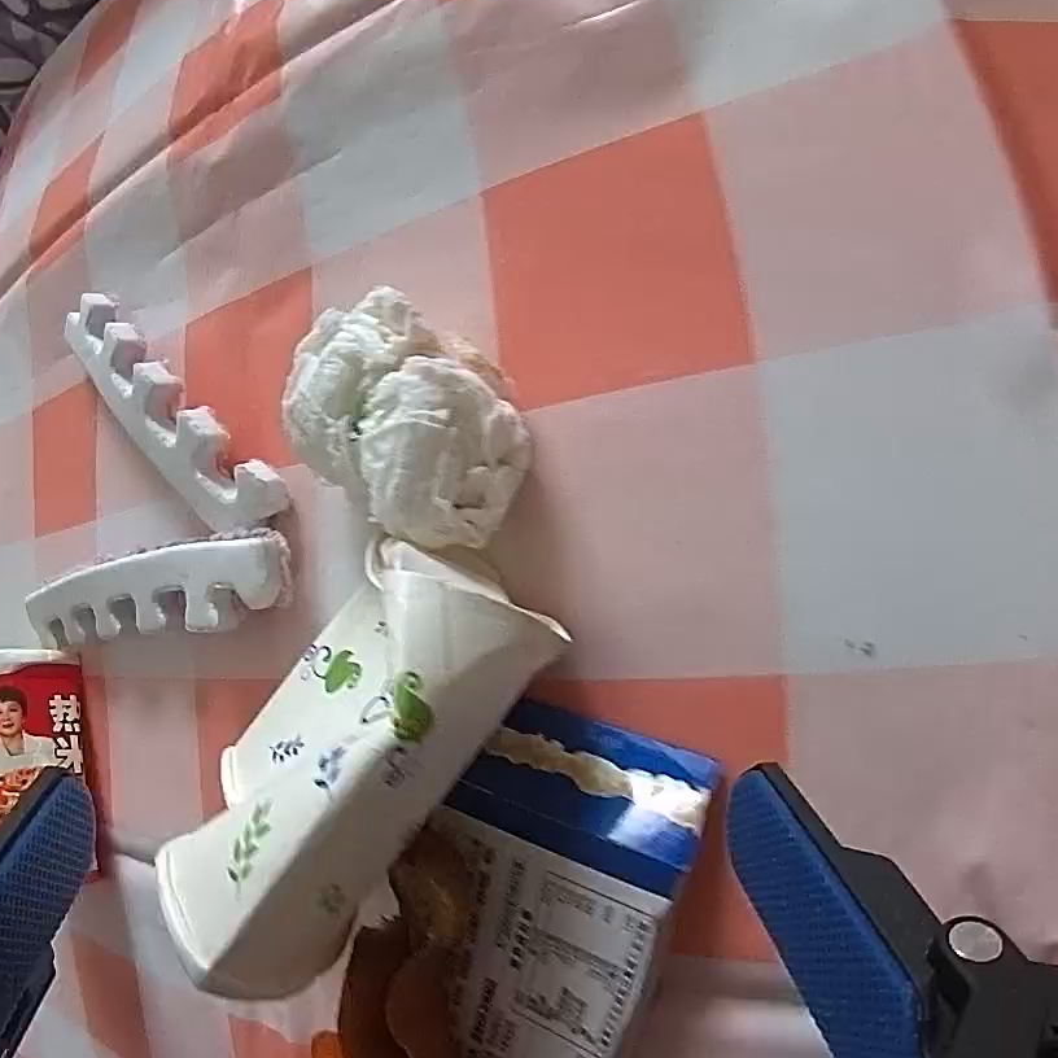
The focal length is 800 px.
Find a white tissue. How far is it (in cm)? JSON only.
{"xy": [440, 438], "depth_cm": 14.1}
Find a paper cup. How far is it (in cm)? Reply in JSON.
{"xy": [0, 715], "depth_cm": 25.5}
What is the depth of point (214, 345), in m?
0.23
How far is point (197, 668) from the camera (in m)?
0.23
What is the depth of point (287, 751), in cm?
12.5
